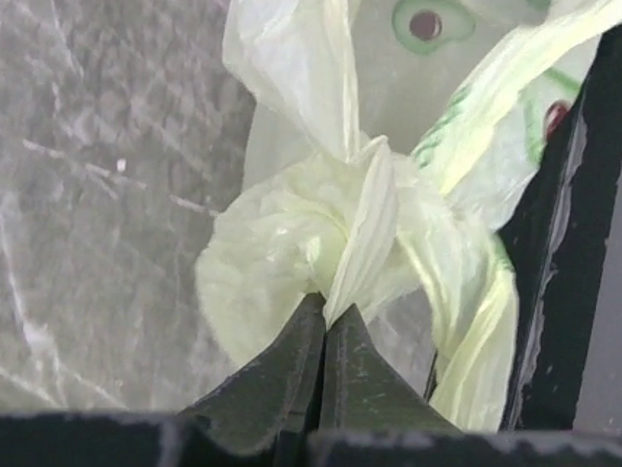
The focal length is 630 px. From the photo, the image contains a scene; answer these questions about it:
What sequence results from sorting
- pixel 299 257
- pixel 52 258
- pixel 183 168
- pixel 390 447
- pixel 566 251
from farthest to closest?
pixel 566 251, pixel 183 168, pixel 52 258, pixel 299 257, pixel 390 447

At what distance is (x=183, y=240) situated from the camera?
433mm

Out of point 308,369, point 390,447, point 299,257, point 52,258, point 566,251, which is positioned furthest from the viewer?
point 566,251

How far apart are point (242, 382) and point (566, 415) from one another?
0.45 m

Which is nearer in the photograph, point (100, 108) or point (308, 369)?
point (308, 369)

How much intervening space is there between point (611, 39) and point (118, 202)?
1.479 ft

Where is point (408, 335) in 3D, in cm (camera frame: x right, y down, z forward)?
(7.3, 7.6, 45.9)

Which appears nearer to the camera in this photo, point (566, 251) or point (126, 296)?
point (126, 296)

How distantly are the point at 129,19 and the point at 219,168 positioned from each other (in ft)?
0.40

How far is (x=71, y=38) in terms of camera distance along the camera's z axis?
439mm

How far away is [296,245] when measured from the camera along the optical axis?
158mm

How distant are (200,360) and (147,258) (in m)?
0.08

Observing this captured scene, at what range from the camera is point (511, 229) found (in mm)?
496

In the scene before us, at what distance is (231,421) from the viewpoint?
7.8 centimetres

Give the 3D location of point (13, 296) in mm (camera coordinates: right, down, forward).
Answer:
(-183, 39, 402)

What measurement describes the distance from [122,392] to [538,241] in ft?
1.09

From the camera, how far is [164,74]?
1.478 ft

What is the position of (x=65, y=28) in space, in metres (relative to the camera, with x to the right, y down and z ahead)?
(-0.166, -0.140, 0.439)

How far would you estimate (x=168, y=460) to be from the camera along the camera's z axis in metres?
0.03

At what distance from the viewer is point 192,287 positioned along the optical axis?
429 mm

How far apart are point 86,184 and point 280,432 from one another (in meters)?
0.38

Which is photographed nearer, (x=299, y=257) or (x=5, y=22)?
(x=299, y=257)

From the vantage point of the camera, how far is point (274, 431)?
7.3cm
